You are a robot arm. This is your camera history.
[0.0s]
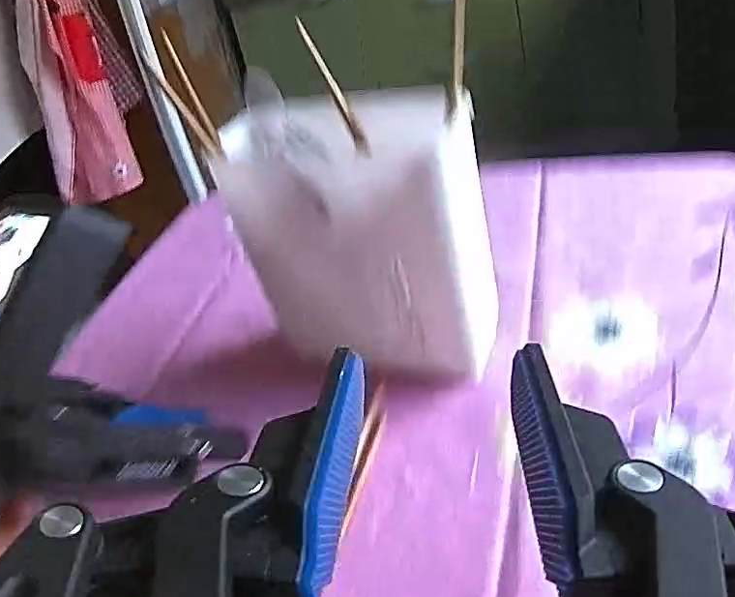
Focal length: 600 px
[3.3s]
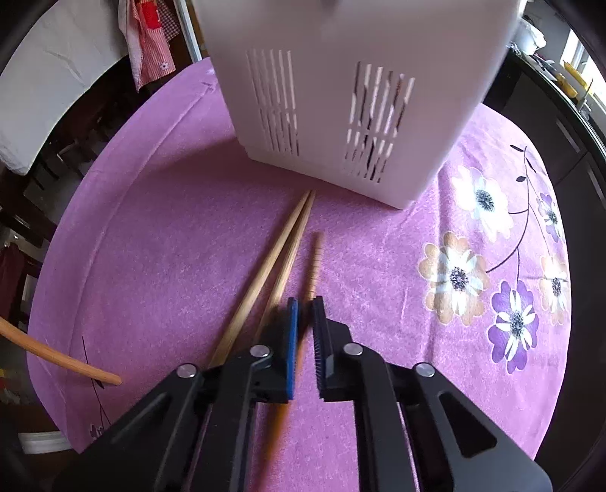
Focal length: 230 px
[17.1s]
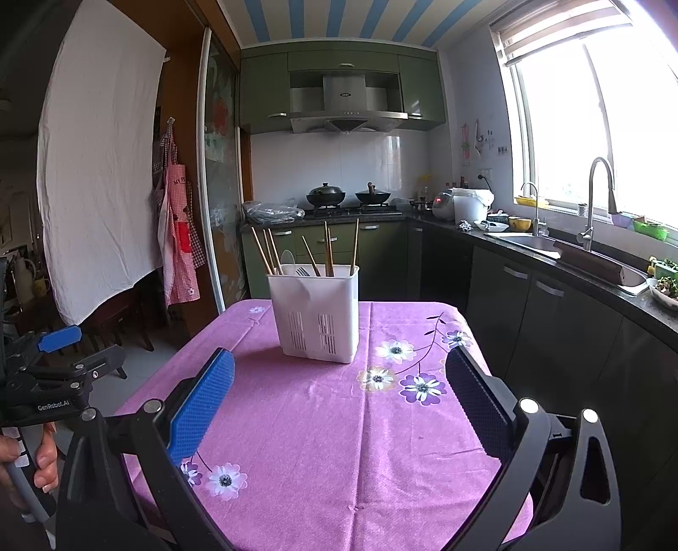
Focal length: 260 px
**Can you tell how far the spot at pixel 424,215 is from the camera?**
72.1 in.

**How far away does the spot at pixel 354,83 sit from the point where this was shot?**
69.0 in.

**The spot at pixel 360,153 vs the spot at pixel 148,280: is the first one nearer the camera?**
Nope.

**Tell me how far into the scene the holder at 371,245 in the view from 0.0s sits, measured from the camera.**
12.0 in.

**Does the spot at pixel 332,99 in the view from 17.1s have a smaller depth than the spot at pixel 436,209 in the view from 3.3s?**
Nope.

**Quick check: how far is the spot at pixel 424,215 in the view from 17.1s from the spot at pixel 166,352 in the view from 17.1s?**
87.4 in.

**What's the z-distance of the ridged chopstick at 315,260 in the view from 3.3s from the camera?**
5.5 in.

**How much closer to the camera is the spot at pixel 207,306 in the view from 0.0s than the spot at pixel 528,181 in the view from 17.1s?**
31.6 in.

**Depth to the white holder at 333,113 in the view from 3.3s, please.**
3.9 in.

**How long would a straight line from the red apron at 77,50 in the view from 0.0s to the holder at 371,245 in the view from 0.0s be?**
46.1 in.

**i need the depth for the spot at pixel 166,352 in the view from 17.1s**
64.1 in.

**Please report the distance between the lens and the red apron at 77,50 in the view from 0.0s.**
44.6 in.

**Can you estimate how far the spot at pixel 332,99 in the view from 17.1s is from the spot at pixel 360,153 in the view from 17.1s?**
23.9 in.

